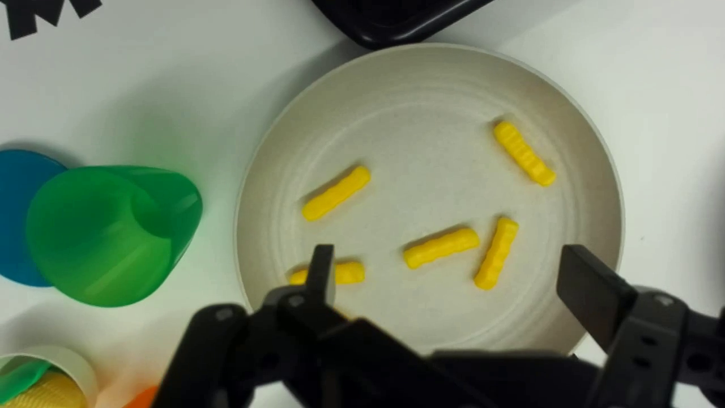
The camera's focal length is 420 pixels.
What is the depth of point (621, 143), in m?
0.293
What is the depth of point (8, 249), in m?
0.299
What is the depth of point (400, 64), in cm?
25.3
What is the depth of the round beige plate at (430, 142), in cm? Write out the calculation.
Actual size ≈ 24.2 cm
Edge pixels: (257, 150), (620, 246)
Apparent size = √((620 − 257)² + (246 − 150)²) = 375 px
Depth = focal length × actual size / apparent size = 420 × 24.2 / 375 = 27.1 cm
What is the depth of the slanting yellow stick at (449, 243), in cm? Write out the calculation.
Actual size ≈ 5.4 cm
Edge pixels: (404, 260), (477, 234)
Apparent size = √((477 − 404)² + (260 − 234)²) = 77 px
Depth = focal length × actual size / apparent size = 420 × 5.4 / 77 = 29.5 cm
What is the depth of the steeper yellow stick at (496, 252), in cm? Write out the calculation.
Actual size ≈ 5.3 cm
Edge pixels: (481, 288), (510, 219)
Apparent size = √((510 − 481)² + (288 − 219)²) = 75 px
Depth = focal length × actual size / apparent size = 420 × 5.3 / 75 = 29.7 cm
